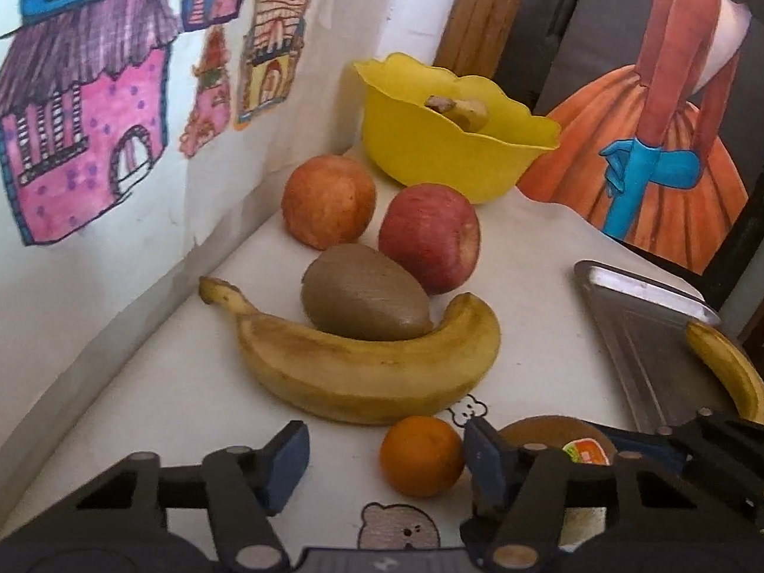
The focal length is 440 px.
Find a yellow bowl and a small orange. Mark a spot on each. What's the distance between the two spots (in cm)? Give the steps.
Yellow bowl: pixel (443, 150), depth ≈ 35.2 cm
Small orange: pixel (422, 463), depth ≈ 15.9 cm
Gap in the image plane ≈ 20.4 cm
Depth gap = 35.2 − 15.9 = 19.3 cm
Distance = √(gap in the image plane² + depth gap²) = √(20.4² + 19.3²) = 28.1 cm
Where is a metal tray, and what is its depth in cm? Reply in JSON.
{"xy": [650, 328], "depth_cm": 35.1}
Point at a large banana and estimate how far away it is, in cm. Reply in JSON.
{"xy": [372, 369], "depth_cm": 18.0}
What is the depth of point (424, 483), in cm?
15.9
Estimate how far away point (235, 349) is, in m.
0.20
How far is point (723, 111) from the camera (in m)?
0.64
